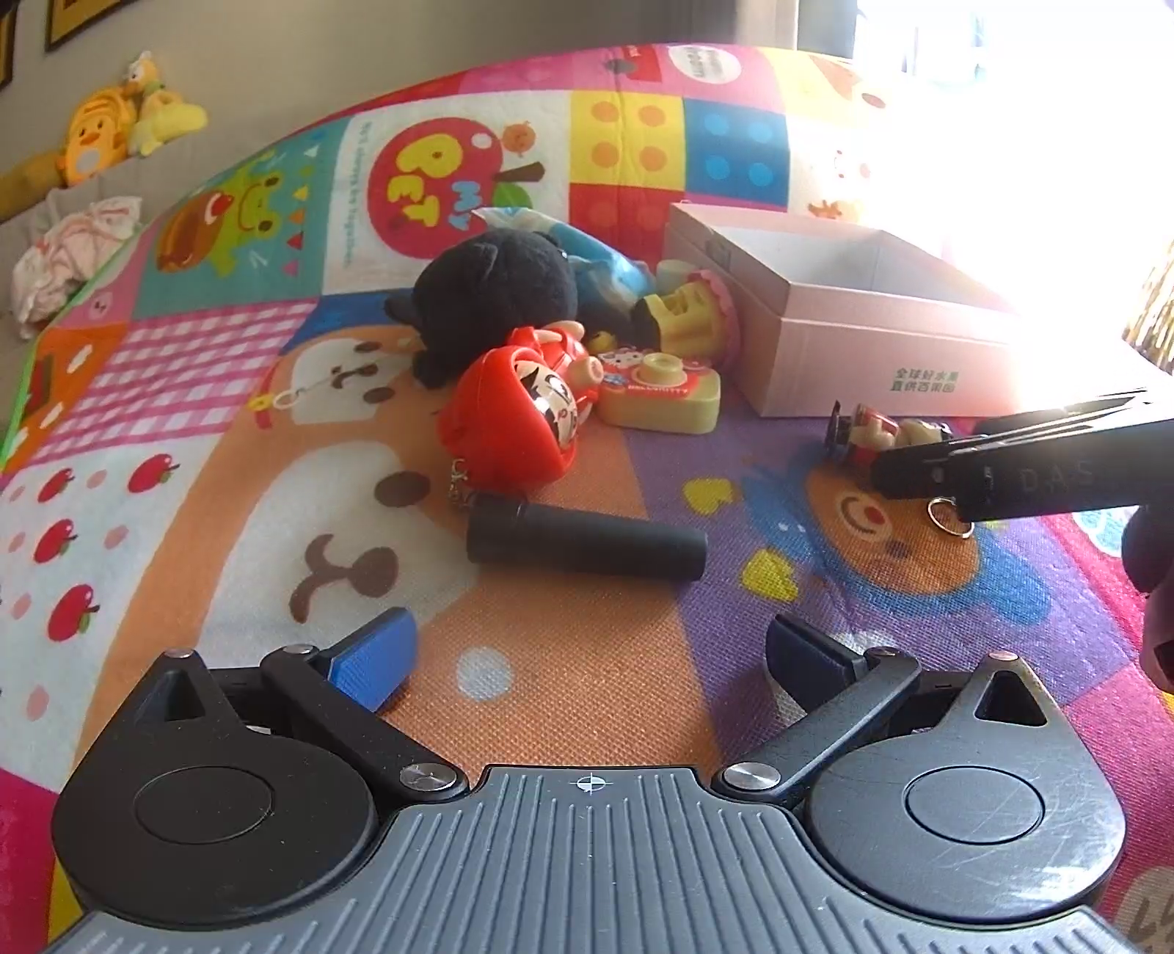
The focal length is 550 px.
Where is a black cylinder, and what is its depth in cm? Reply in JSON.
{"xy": [583, 540], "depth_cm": 16.5}
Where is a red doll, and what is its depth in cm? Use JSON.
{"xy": [512, 423], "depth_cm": 17.4}
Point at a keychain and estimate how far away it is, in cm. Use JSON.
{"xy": [866, 434], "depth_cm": 20.5}
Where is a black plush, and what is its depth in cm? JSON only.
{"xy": [491, 302], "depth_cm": 23.2}
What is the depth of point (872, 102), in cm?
40.6
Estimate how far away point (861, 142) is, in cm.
40.9
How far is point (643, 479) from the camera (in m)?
0.214
